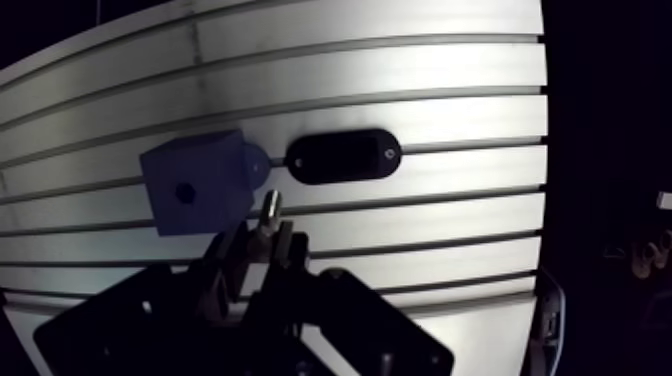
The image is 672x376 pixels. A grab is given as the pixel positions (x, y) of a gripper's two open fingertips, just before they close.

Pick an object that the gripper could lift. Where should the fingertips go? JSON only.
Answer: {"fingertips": [[171, 136], [222, 227]]}

